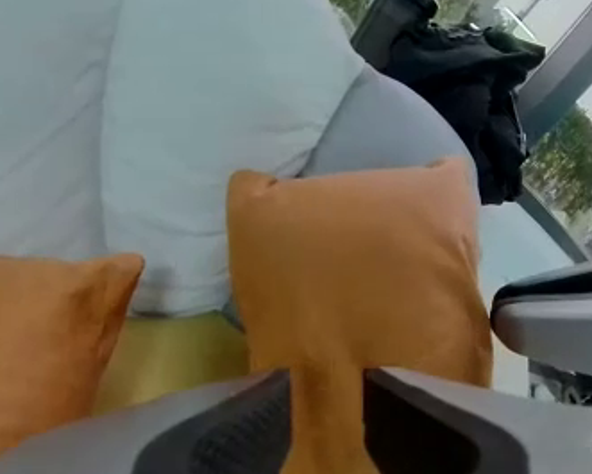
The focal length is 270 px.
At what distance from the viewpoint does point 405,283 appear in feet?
0.41

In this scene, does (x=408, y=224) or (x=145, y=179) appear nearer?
(x=408, y=224)

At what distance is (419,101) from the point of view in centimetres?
25.1

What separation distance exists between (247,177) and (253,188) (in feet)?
0.07

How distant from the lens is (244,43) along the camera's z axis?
191mm

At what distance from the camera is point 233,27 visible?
0.604ft

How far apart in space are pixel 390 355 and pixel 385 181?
96mm

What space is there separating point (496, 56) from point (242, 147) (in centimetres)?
35.3

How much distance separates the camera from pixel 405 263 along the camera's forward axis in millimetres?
125

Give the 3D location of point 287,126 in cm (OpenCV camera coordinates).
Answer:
(-0.9, -9.7, 22.7)

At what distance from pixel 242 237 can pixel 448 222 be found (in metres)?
0.12

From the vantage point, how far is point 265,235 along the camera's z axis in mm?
155

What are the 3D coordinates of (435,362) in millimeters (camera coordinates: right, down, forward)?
(67, 62, 114)

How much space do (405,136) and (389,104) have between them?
38mm

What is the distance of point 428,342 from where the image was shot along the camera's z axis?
0.391ft

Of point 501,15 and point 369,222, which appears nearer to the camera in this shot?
point 369,222

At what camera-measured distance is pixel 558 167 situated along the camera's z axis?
64.9 centimetres

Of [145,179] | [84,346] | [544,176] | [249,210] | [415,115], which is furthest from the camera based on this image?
[544,176]

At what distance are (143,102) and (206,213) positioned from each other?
0.330 ft

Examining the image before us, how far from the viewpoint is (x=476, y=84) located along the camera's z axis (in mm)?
267

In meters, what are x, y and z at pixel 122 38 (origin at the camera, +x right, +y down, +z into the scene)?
(-0.134, -0.148, 0.162)

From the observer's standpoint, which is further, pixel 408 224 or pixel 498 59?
pixel 498 59

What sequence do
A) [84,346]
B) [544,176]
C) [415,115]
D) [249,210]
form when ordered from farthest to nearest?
1. [544,176]
2. [415,115]
3. [249,210]
4. [84,346]
